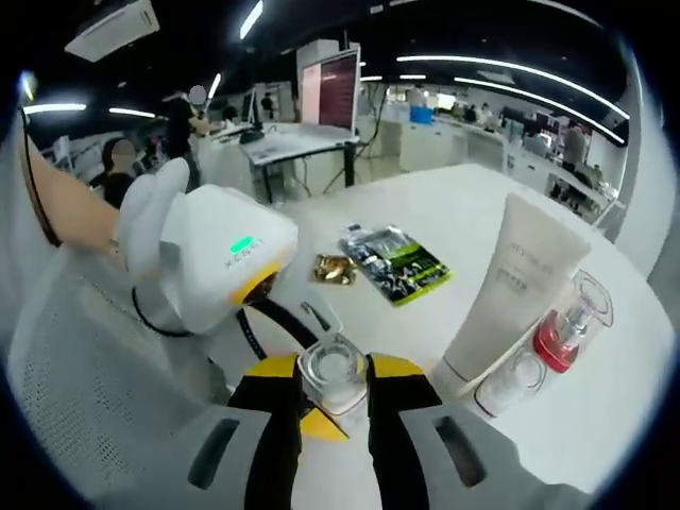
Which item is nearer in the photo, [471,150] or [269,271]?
[269,271]

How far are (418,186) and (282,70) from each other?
201.08 inches

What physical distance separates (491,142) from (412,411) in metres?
2.031

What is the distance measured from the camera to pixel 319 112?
1.909 ft

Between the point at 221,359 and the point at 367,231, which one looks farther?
the point at 367,231

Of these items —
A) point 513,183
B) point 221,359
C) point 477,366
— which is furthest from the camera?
point 513,183

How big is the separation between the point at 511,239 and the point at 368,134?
142.82 inches

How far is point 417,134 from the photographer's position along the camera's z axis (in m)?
2.319

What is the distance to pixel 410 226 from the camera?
41.9 centimetres

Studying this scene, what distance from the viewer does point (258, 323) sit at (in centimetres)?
25.9

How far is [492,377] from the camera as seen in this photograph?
3.75 inches

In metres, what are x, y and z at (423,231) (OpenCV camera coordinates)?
(0.167, -0.049, 0.407)

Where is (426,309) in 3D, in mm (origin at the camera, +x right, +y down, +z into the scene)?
(115, 67, 265)

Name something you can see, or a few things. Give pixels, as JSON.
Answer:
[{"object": "clear jar", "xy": [330, 380]}]

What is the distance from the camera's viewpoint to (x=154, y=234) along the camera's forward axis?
65 millimetres

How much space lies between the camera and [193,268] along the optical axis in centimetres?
7.1

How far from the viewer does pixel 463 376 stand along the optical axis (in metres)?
0.154

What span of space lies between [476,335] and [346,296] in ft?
0.585
